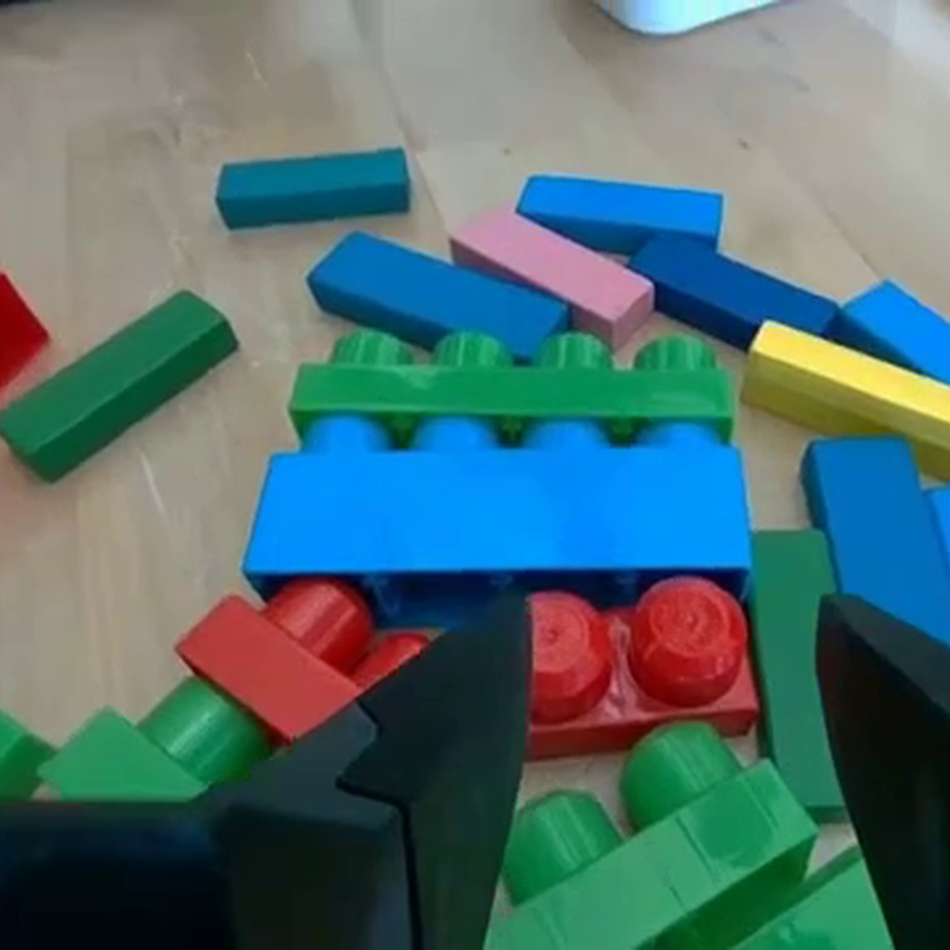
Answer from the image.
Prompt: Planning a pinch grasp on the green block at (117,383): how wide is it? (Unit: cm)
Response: 2.7 cm

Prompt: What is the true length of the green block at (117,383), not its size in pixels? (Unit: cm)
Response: 7.3 cm

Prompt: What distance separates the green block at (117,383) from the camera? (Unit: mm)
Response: 269 mm

